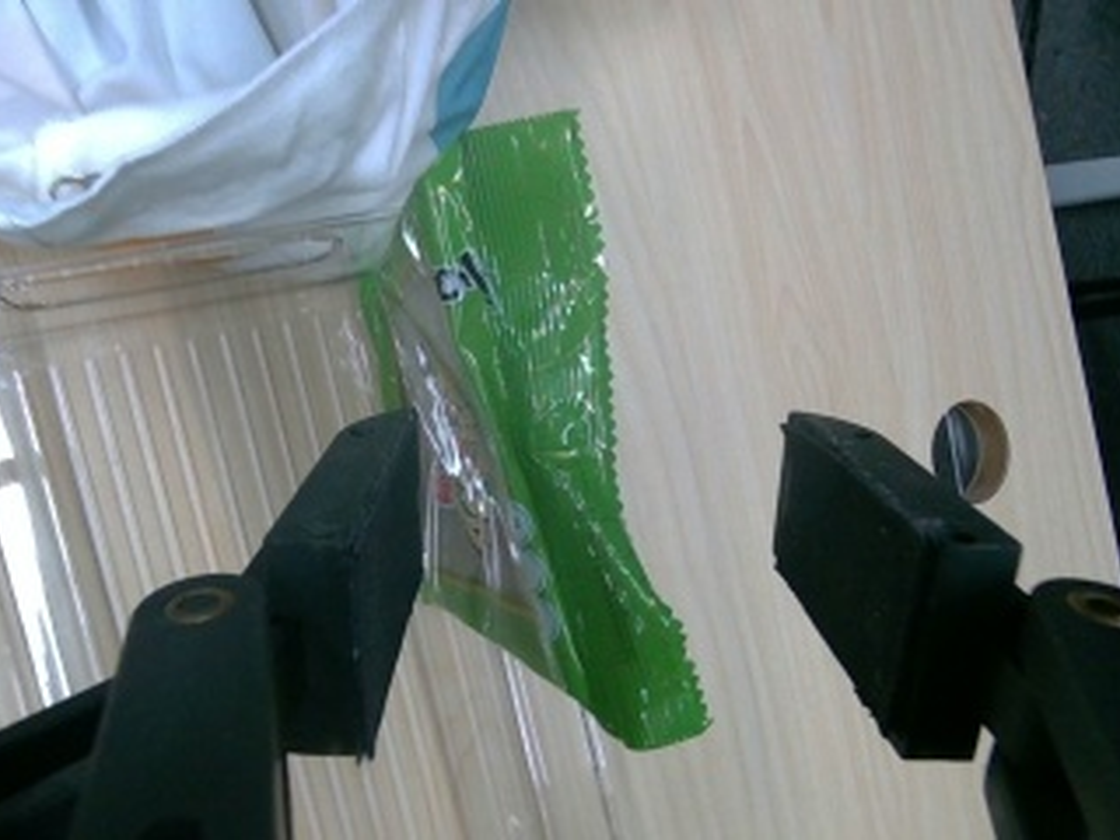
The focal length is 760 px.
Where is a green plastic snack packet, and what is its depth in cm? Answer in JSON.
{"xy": [488, 299], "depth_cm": 14.0}
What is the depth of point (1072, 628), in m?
0.063
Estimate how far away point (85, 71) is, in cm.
22.8
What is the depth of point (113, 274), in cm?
24.5
